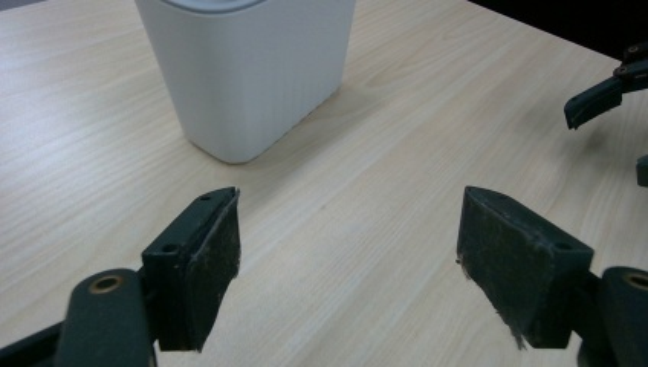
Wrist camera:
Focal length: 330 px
which is deeper the point at (575, 198) or the point at (560, 95) -> My answer is the point at (560, 95).
Roughly how far is the point at (575, 198) from the point at (396, 185) in the actual scene in centimetres? -> Best guess: 13.8cm.
How far into the scene is the point at (255, 297), counting from the camera in centimetres? -> The point at (255, 297) sits about 18.2cm away.
Based on this photo, what's the distance between the point at (508, 129) and the point at (520, 58) in centimetres? -> It comes to 14.0cm.
What's the distance from my viewpoint to the point at (520, 58) in centimetres? -> Its depth is about 37.9cm.
How far is the point at (560, 95) away from the point at (226, 217) in centimetres? -> 37.9cm or so.
Order the point at (396, 185) and the point at (508, 129) by distance to the camera: which is closest? -> I'd say the point at (396, 185).
So how far away from us is the point at (226, 217) in this picture in centimetres? -> About 8.7cm.
